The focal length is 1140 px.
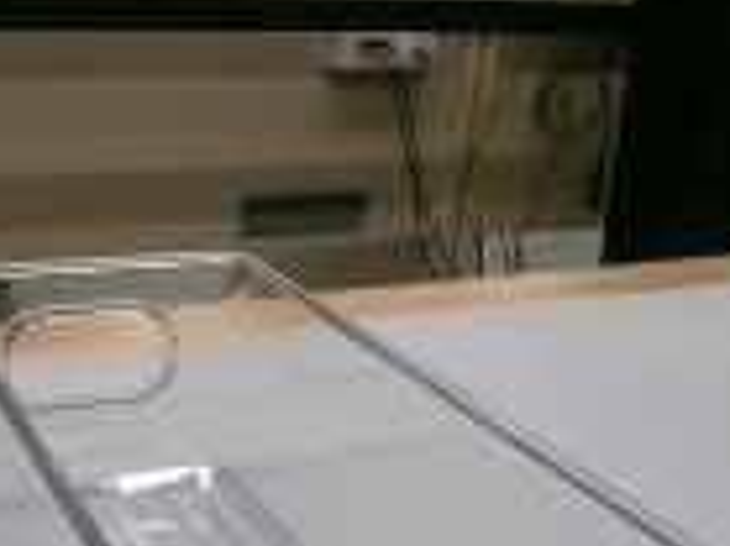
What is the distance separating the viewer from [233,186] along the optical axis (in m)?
1.664

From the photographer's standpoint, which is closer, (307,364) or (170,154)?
(307,364)

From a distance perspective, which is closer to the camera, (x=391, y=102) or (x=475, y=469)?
(x=475, y=469)

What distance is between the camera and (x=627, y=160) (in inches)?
65.91

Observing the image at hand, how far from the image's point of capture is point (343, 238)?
1.790 meters

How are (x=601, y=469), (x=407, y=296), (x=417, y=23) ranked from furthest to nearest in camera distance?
(x=417, y=23) → (x=407, y=296) → (x=601, y=469)

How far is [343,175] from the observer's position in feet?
5.738

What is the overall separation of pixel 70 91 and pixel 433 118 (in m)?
0.572

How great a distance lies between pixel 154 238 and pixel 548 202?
0.684m

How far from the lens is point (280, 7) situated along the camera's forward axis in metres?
1.254

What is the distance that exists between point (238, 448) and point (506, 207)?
1.605 m

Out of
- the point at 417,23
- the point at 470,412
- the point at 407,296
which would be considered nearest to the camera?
the point at 470,412

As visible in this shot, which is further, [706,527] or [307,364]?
[706,527]

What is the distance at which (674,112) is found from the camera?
5.365ft

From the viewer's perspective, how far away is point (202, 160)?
5.327ft

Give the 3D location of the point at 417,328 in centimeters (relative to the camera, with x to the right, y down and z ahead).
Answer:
(2.1, 2.5, 52.4)

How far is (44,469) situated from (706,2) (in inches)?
58.75

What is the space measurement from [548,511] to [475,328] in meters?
0.305

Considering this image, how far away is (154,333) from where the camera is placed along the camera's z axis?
0.333m

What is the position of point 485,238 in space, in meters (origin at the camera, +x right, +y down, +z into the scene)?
(0.186, -0.053, 1.925)

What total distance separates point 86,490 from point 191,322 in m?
0.061

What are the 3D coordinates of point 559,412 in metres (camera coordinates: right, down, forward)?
(0.071, 0.053, 0.449)

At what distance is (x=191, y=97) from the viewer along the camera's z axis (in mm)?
1577
